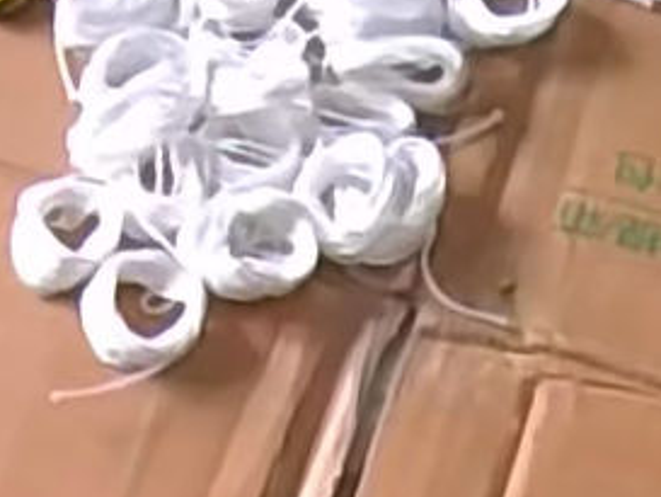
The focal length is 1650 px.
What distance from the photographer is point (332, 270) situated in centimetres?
39.8

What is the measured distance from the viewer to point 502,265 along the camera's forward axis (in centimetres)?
40.2

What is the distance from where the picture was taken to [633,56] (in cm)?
44.8

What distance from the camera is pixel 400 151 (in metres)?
0.405

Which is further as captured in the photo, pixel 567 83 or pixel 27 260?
pixel 567 83

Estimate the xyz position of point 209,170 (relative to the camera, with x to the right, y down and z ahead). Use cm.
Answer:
(-2.9, -1.9, 40.2)

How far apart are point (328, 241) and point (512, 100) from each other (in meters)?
0.074

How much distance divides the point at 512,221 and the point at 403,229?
1.29 inches

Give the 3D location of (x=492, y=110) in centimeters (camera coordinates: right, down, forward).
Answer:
(4.1, -3.5, 43.3)

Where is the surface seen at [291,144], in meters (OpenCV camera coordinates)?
(-0.010, -0.025, 0.408)

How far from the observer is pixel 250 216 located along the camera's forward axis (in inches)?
15.36

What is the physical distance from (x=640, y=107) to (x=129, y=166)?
0.436 ft

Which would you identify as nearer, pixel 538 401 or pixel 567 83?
pixel 538 401

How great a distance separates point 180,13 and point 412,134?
0.072 m

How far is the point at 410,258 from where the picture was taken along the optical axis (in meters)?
0.398

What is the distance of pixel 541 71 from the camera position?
0.445m

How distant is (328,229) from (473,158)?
1.93 inches

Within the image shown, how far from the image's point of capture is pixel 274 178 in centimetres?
40.1

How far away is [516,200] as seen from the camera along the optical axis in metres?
0.415

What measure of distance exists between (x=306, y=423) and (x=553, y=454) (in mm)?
53
